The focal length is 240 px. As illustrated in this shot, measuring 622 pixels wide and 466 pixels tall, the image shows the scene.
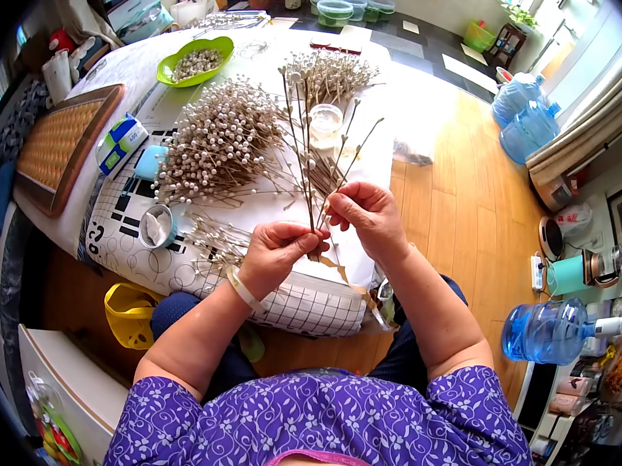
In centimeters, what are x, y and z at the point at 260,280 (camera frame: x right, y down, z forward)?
(-6.0, 5.6, 27.3)

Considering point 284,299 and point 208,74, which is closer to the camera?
point 284,299

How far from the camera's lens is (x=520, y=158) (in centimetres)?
98.3

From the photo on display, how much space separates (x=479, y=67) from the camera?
1.330m

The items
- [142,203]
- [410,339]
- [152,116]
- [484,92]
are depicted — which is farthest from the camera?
[484,92]

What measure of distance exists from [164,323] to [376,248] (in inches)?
12.98

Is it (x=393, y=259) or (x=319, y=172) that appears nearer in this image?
(x=393, y=259)

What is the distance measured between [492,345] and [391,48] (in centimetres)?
191.2

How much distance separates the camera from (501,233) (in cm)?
86.0

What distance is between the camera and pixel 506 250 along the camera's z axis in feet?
2.748

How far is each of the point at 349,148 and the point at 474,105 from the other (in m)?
1.327

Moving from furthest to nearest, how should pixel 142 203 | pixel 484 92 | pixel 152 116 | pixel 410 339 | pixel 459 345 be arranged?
pixel 484 92
pixel 152 116
pixel 142 203
pixel 410 339
pixel 459 345

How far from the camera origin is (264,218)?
1.382 feet

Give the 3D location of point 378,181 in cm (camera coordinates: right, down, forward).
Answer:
(13.4, -10.3, 45.4)

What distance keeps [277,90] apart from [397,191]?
607 millimetres

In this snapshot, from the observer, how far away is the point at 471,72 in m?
1.243

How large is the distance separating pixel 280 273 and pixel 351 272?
0.170m

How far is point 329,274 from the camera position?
1.301ft

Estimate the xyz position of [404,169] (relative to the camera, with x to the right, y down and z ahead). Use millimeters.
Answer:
(392, -267, 922)

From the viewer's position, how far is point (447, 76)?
1.227m

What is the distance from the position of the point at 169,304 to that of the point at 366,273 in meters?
0.343

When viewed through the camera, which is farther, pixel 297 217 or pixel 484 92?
pixel 484 92

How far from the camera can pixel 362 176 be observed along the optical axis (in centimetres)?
45.7
